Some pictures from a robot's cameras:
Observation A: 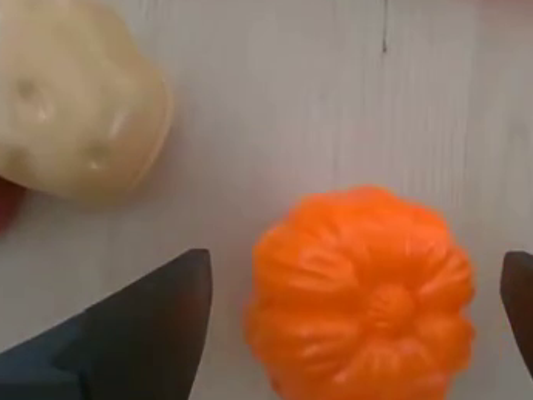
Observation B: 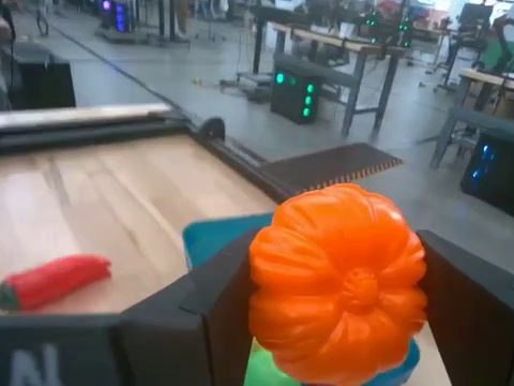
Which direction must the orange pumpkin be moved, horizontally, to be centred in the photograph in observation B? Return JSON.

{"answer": "left"}

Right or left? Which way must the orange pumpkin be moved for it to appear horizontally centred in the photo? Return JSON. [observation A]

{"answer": "left"}

